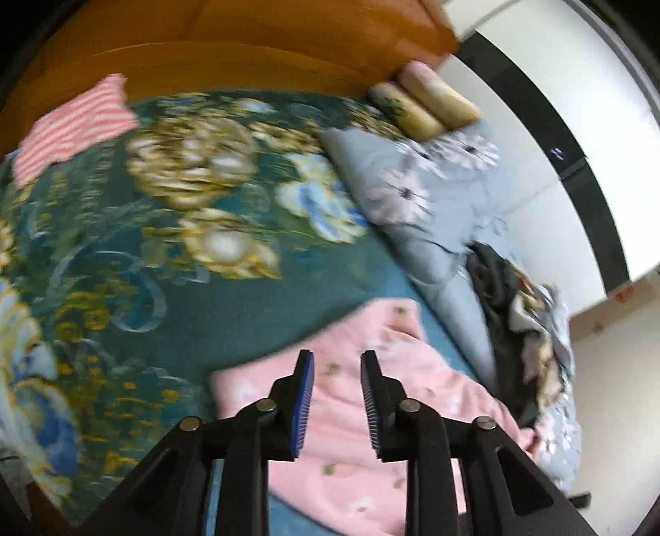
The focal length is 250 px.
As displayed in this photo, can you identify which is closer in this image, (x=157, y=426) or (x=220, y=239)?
(x=157, y=426)

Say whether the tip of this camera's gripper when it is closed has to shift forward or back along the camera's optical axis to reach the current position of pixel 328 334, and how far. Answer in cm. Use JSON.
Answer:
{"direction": "forward", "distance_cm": 13.7}

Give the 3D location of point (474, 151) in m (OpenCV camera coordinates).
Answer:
(0.479, -0.471, 0.680)

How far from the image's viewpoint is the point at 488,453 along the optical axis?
0.165ft

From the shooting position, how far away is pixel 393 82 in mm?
775

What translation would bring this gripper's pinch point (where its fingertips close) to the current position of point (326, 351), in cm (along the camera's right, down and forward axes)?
(-0.8, 3.2, 12.9)

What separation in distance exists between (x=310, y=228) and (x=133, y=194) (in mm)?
259

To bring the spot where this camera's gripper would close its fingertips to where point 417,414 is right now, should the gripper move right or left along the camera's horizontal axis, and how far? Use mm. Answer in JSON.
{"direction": "right", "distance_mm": 26}

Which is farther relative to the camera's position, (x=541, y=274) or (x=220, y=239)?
(x=541, y=274)

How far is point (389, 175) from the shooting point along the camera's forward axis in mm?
442

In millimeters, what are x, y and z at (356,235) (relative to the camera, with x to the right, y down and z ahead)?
(37, -91, 424)

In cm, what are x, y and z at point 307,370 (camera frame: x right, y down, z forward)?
(-1.1, 3.3, 9.9)

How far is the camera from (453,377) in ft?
1.181

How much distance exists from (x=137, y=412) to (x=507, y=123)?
1898 millimetres

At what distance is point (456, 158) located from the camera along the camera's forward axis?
0.680 metres

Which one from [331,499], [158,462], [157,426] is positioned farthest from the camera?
[331,499]

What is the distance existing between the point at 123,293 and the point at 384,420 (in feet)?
0.824

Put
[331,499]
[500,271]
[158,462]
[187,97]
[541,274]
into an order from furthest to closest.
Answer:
[541,274] > [500,271] > [187,97] > [331,499] > [158,462]

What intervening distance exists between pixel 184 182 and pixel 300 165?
0.215 m

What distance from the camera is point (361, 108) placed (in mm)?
747

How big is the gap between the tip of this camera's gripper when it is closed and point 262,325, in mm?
156

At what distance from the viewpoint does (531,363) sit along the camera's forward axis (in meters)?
0.386

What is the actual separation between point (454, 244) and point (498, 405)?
0.350 meters

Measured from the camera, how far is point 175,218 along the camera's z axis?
248mm

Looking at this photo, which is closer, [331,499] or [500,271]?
[331,499]

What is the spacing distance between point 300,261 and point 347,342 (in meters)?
0.127

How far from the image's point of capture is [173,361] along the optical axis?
19.3 centimetres
